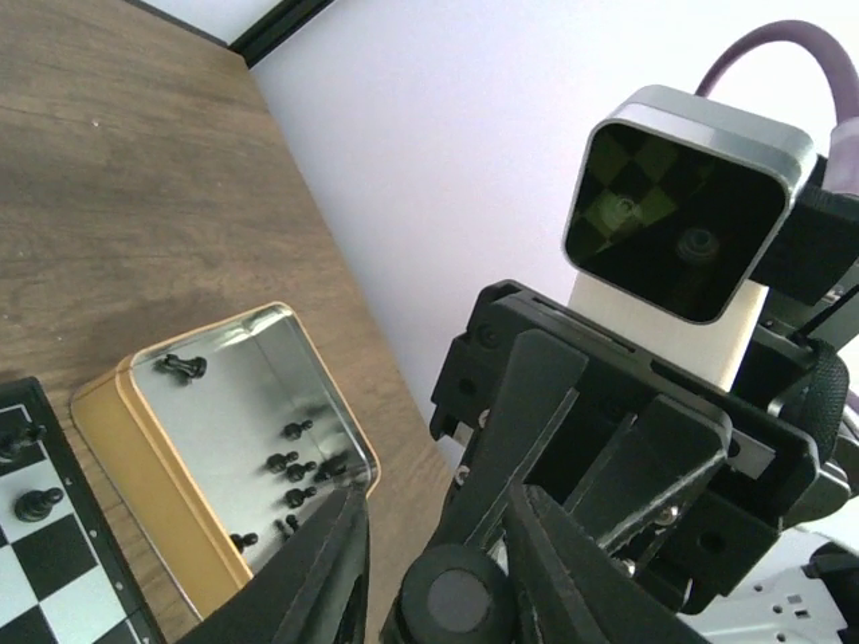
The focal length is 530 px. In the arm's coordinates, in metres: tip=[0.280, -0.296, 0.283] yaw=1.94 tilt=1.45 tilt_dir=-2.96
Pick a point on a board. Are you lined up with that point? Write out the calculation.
Board: at (70, 591)
Where the gripper would land if lowered straight down: left of the picture
Gap right in the picture ≈ 0.051 m
Gap up in the picture ≈ 0.074 m
Picture right, in the arm's axes = (cos(yaw), sin(yaw)) = (cos(1.94), sin(1.94)) = (-0.361, 0.933)
Picture up, in the arm's axes = (-sin(yaw), cos(yaw)) = (-0.933, -0.361)
Move = gap right × picture right + gap up × picture up = 0.051 × (-0.361, 0.933) + 0.074 × (-0.933, -0.361) = (-0.087, 0.021) m
New position = tip + move = (0.280, -0.296) + (-0.087, 0.021) = (0.193, -0.275) m
Length of the move = √((-0.087)² + 0.021²) = 0.089 m
Lined up (within 0.02 m)? 0.089 ≥ 0.02, so no
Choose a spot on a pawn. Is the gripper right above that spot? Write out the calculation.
Pawn: at (34, 506)
Where the gripper would land if lowered straight down: left of the picture
Gap right in the picture ≈ 0.011 m
Gap up in the picture ≈ 0.099 m
Picture right, in the arm's axes = (cos(yaw), sin(yaw)) = (cos(1.94), sin(1.94)) = (-0.361, 0.933)
Picture up, in the arm's axes = (-sin(yaw), cos(yaw)) = (-0.933, -0.361)
Move = gap right × picture right + gap up × picture up = 0.011 × (-0.361, 0.933) + 0.099 × (-0.933, -0.361) = (-0.096, -0.025) m
New position = tip + move = (0.280, -0.296) + (-0.096, -0.025) = (0.184, -0.321) m
Length of the move = √((-0.096)² + (-0.025)²) = 0.099 m
Lined up (within 0.02 m)? 0.099 ≥ 0.02, so no
